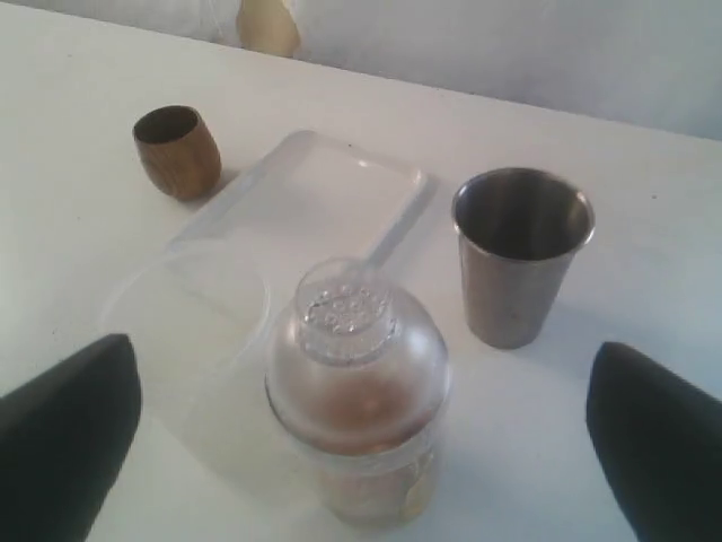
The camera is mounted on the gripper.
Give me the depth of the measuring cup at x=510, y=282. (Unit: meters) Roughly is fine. approx. 0.35 meters
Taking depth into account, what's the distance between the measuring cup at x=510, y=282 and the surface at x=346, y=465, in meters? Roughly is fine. approx. 0.16 meters
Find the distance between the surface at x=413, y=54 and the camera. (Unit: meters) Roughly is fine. approx. 0.70 meters
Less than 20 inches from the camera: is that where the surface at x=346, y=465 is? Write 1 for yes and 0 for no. 1
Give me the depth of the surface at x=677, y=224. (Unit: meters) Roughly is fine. approx. 0.50 meters
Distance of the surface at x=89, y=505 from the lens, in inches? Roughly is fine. approx. 4 inches
